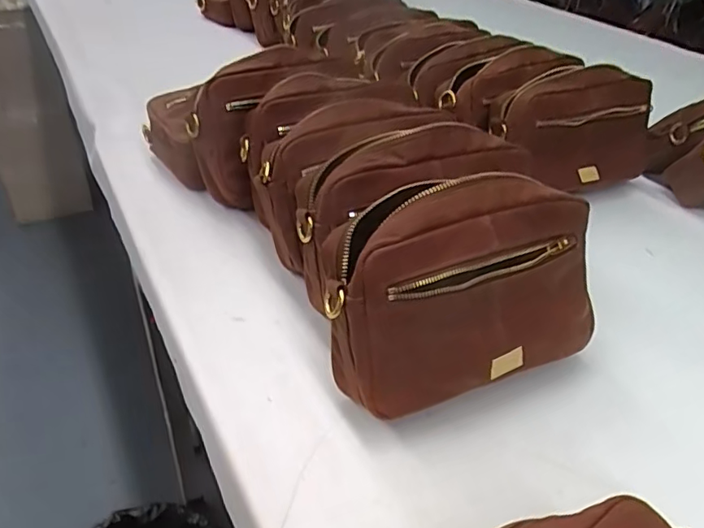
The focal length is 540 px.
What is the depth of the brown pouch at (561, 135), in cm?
59.7
